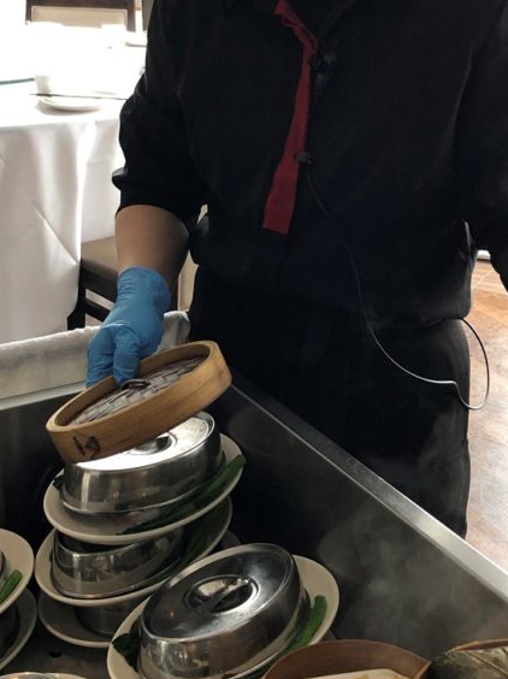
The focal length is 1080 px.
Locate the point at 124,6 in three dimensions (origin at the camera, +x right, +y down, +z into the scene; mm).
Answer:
(-493, -1268, 4042)

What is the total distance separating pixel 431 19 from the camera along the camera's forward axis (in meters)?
1.08

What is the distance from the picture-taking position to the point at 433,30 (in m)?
1.08

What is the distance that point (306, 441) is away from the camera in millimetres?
1041

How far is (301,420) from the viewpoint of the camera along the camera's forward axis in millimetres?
1088

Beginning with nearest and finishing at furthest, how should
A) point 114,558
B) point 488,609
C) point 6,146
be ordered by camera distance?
point 488,609 < point 114,558 < point 6,146

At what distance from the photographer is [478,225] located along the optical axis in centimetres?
110

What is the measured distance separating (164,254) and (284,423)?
304 mm

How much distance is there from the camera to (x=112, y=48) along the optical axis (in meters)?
3.63

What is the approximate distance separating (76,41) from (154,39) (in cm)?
266

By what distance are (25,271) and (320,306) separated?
1.60 metres

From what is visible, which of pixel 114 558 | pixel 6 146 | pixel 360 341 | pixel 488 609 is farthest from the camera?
pixel 6 146

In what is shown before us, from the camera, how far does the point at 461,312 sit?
117cm

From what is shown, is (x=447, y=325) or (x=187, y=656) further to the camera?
(x=447, y=325)

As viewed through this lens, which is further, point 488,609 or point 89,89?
point 89,89

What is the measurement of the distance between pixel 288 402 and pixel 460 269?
9.5 inches

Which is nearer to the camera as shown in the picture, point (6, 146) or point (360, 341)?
point (360, 341)

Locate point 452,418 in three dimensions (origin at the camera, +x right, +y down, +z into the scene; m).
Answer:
(0.22, 0.09, 1.22)

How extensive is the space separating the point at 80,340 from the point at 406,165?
416 millimetres

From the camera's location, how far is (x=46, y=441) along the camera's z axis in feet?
3.81

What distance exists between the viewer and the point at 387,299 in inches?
44.6

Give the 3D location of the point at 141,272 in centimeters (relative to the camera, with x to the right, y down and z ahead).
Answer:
(-13, -8, 121)

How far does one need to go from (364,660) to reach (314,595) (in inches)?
4.8
